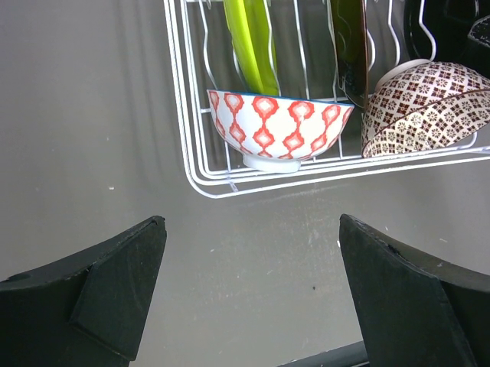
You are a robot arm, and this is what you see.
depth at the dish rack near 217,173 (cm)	31.6
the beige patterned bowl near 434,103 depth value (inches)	9.1
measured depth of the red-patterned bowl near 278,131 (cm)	20.6
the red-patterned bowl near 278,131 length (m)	0.092
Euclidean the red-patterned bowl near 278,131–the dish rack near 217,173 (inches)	4.9
